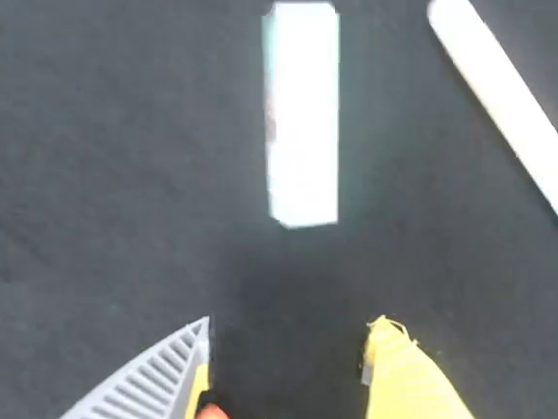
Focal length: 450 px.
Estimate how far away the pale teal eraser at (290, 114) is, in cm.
13.6
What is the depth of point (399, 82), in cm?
14.1
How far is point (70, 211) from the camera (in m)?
0.134
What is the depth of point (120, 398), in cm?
9.3
